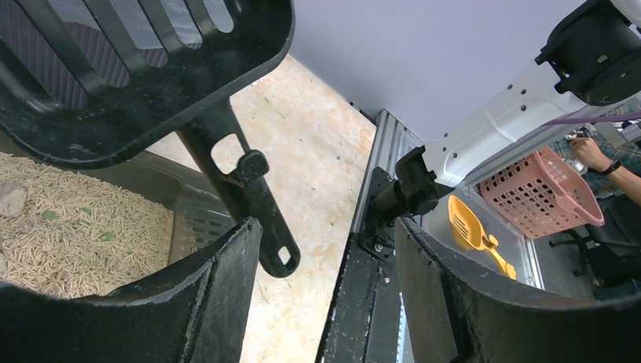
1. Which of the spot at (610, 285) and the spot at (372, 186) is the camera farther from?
spot at (610, 285)
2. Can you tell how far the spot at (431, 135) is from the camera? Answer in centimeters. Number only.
84.4
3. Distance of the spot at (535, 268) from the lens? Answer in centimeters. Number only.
88.2
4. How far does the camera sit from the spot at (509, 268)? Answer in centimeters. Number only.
75.6
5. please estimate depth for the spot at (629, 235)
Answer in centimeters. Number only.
306.2
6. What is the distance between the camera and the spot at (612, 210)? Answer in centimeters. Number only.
318.3
